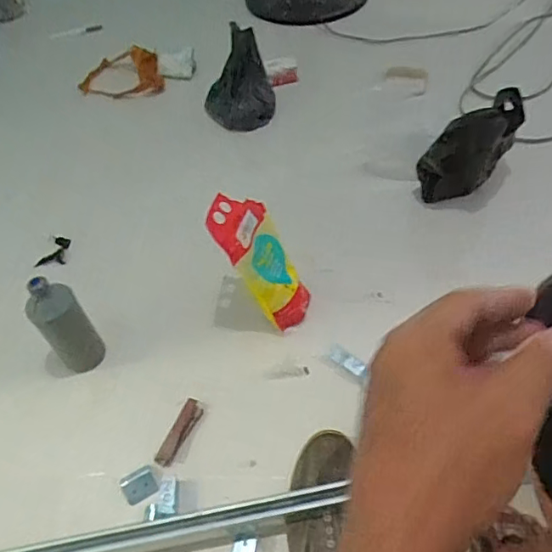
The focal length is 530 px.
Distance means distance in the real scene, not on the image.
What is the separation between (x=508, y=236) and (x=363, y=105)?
44.7 cm

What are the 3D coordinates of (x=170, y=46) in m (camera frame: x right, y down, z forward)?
(-0.279, -0.606, 1.392)

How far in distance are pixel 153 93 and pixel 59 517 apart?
0.979m

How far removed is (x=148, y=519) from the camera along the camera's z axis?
72.4 centimetres

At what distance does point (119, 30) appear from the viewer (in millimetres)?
1547

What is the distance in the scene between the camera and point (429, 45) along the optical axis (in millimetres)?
1563

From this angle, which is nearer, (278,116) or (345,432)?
(345,432)

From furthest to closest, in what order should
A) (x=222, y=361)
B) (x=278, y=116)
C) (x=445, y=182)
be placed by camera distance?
(x=278, y=116)
(x=445, y=182)
(x=222, y=361)

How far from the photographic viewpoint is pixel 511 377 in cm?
24.6

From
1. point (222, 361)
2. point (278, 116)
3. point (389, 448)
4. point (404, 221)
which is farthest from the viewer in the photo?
point (278, 116)

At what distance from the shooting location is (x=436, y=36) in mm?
1539

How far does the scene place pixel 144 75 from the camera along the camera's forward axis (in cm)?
138.1

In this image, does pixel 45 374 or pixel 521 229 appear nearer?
pixel 45 374

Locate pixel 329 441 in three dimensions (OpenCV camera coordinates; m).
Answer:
(0.074, 0.231, 0.752)

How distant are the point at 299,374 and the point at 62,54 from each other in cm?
141.2

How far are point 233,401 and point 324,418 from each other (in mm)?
145

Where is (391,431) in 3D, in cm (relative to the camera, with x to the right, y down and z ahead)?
(4.9, 6.6, 22.8)

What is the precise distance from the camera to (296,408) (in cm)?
83.7

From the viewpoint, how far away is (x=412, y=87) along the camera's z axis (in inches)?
49.28

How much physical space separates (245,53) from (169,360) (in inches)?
29.36

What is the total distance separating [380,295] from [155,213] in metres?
0.503

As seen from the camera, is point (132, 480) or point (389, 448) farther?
point (132, 480)

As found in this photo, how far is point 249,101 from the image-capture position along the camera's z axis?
126.8 centimetres
